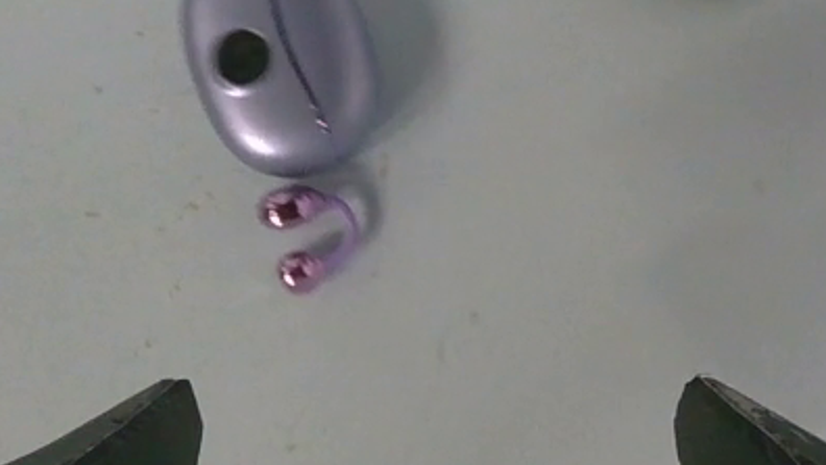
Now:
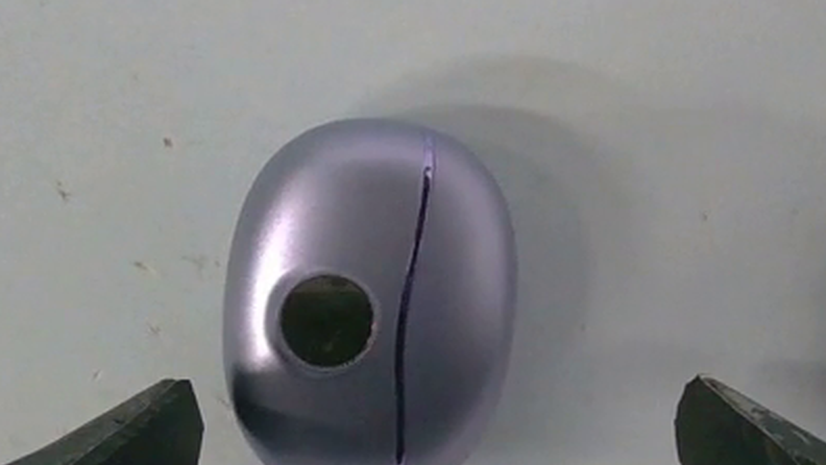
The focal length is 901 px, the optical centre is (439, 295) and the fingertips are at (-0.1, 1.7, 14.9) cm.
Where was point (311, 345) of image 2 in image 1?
[241, 72]
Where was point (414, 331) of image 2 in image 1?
[297, 44]
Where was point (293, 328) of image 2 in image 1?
[227, 67]
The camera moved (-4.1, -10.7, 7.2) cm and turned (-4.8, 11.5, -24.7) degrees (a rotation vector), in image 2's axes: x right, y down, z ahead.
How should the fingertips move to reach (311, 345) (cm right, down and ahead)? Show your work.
Same point in image 1: (241, 72)
Lens distortion: small
Without the rotation = (241, 72) rotated by (4.8, -11.5, 24.7) degrees = (179, -132)
Shift in y = -132 - 345 = -477 px
Pixels from centre = -132 - 295 = -427 px
Depth = (focal length × move down - pixels from centre × move ahead) / shift = (901 × (-10.7) - (-427) × 7.2) / (-477) = (-9640.7 - (-3074.4)) / (-477) = -6566.3 / (-477) = 13.8 cm
Right of the camera = (x - centre x) × depth / focal length = (311 - 439) × 13.8 / 901 = -2.0 cm
Down from the camera = (y - centre y) × depth / focal length = (345 - 295) × 13.8 / 901 = 0.8 cm
Offset = (right, down, depth) - fingertips = (-2.0, 0.8, 13.8) - (-0.1, 1.7, 14.9) = (-1.9, -0.9, -1.1) cm
Would closing now pinch that exact spot? maybe
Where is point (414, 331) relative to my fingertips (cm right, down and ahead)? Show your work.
Same point in image 1: (297, 44)
Lens distortion: small
Without the rotation = (297, 44) rotated by (4.8, -11.5, 24.7) degrees = (248, -129)
Shift in y = -129 - 331 = -460 px
Pixels from centre = -129 - 295 = -424 px
Depth = (focal length × move down - pixels from centre × move ahead) / shift = (901 × (-10.7) - (-424) × 7.2) / (-460) = (-9640.7 - (-3052.8)) / (-460) = -6587.9 / (-460) = 14.3 cm
Right of the camera = (x - centre x) × depth / focal length = (414 - 439) × 14.3 / 901 = -0.4 cm
Down from the camera = (y - centre y) × depth / focal length = (331 - 295) × 14.3 / 901 = 0.6 cm
Offset = (right, down, depth) - fingertips = (-0.4, 0.6, 14.3) - (-0.1, 1.7, 14.9) = (-0.3, -1.1, -0.6) cm
Would closing now pinch that exact spot? maybe
